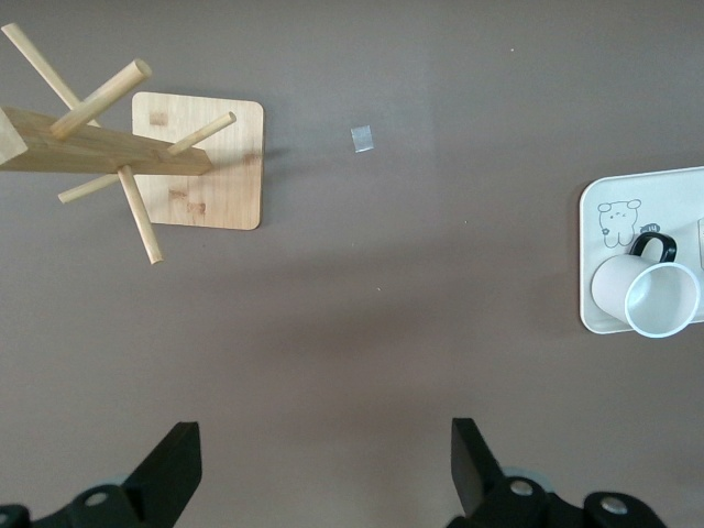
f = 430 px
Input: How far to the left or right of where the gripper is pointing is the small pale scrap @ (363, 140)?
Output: right 2.0 cm
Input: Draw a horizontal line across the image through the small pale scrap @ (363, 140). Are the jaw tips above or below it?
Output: below
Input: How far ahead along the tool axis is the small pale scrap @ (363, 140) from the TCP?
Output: roughly 39.7 cm
